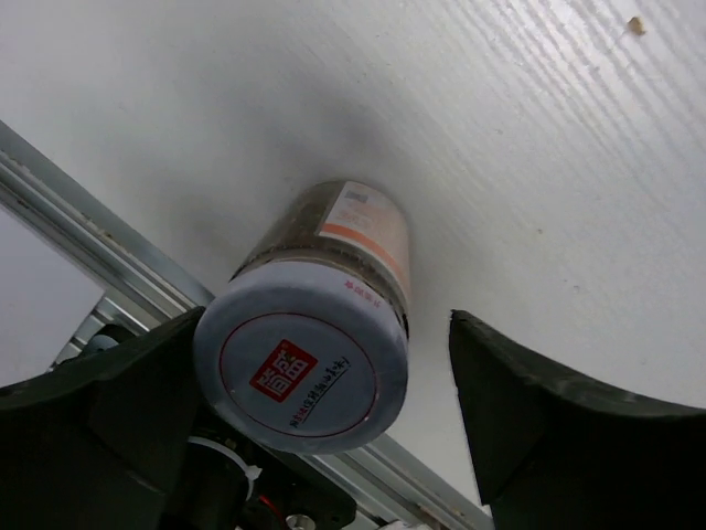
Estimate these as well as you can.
> Distance between the spot at (49, 191) and the spot at (666, 240) please
(A) 284 millimeters
(B) 80 millimeters
(C) 186 millimeters
(D) 122 millimeters
A
> Depth-wise, the spot at (41, 110) or the spot at (295, 327): which comes first?
(A) the spot at (41, 110)
(B) the spot at (295, 327)
B
> What's the distance to the spot at (49, 191) from the camera position?
(A) 212 millimeters
(B) 62 millimeters
(C) 114 millimeters
(D) 393 millimeters
A
> does the spot at (444, 125) exceed 79 millimeters in distance from the camera
(A) Yes
(B) No
A
> I'd like the distance from the camera to the spot at (440, 359).
(A) 223 millimeters
(B) 110 millimeters
A
